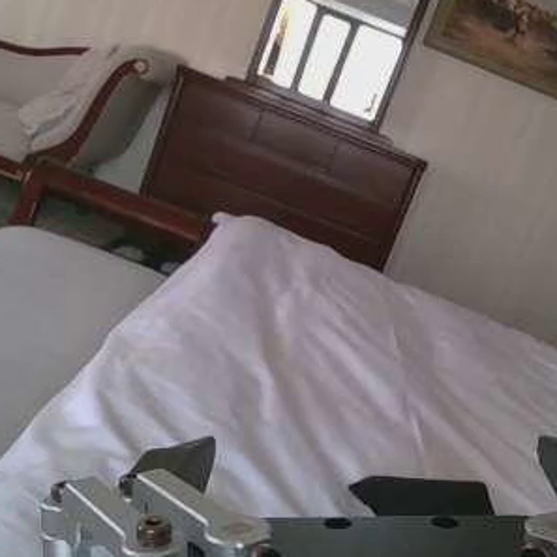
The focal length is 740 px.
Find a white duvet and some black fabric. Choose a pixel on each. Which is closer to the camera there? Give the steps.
White duvet: pixel (327, 376), depth ≈ 103.4 cm
Black fabric: pixel (391, 497), depth ≈ 73.6 cm
Comparison: 73.6 < 103.4
Closer to the camera: black fabric
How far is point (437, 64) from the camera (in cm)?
359.4
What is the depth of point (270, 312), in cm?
122.5
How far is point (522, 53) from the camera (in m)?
3.575
